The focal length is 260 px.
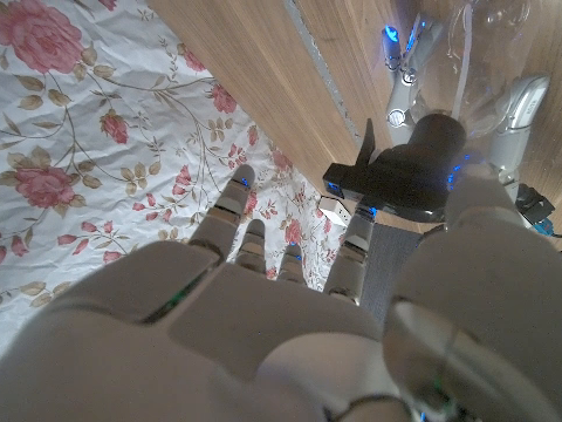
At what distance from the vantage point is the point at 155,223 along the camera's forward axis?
0.518 meters

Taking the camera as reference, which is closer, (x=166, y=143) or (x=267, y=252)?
(x=166, y=143)

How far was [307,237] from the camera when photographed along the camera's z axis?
0.846 meters

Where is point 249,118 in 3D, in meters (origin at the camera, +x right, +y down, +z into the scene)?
(-0.066, -0.199, 0.641)

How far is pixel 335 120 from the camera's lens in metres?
0.496

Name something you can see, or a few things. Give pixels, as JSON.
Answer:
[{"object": "nozzle", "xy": [413, 174]}, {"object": "bottle", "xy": [484, 33]}]

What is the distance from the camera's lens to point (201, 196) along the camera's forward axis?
56.9 centimetres

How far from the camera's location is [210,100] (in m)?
0.567

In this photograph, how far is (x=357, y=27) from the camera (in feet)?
1.027

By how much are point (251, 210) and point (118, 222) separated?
0.849 ft

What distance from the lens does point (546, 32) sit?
8.58 inches

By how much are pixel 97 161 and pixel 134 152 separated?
5.0 centimetres

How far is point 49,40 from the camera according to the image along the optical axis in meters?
0.400

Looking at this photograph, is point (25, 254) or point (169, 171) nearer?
point (25, 254)

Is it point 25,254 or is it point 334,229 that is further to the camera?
point 334,229

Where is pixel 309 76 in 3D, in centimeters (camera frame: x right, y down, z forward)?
(5.0, -20.0, 42.8)

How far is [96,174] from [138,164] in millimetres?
58

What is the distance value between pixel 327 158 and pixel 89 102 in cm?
44.7
